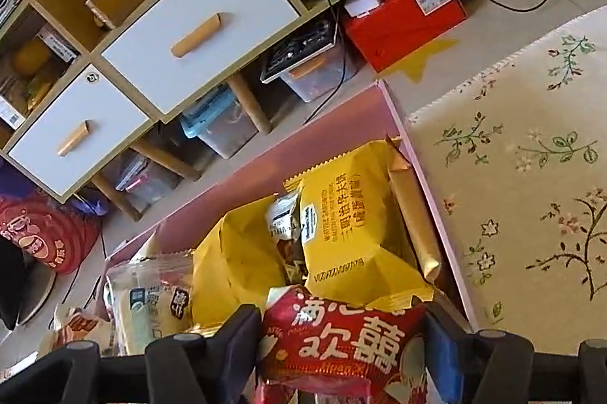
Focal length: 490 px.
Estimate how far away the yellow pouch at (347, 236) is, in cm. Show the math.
Actual size ≈ 4.8 cm
Endpoints: (303, 248), (403, 221)
Apparent size = √((403 − 303)² + (248 − 221)²) = 104 px
Depth = focal length × actual size ÷ apparent size = 490 × 4.8 ÷ 104 = 22.6 cm
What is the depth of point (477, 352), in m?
0.095
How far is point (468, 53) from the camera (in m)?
0.858
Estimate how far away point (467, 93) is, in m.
0.297
